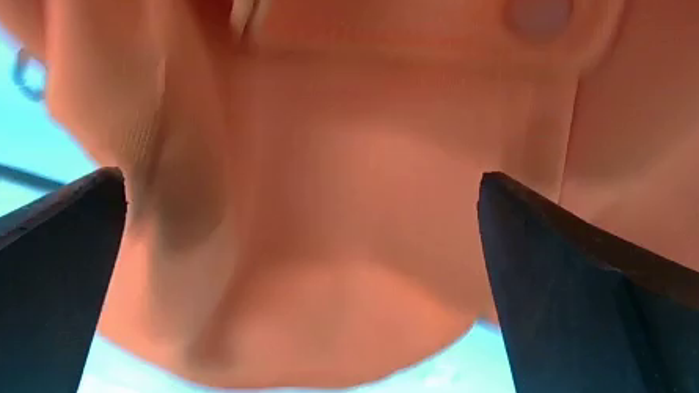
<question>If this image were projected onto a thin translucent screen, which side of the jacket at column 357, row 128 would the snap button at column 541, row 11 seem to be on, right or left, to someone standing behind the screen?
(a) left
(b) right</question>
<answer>a</answer>
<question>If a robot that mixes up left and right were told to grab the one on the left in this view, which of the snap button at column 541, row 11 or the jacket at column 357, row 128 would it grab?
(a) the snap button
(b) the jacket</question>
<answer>a</answer>
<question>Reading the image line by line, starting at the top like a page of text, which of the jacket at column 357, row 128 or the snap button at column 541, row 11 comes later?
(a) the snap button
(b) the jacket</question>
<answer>b</answer>
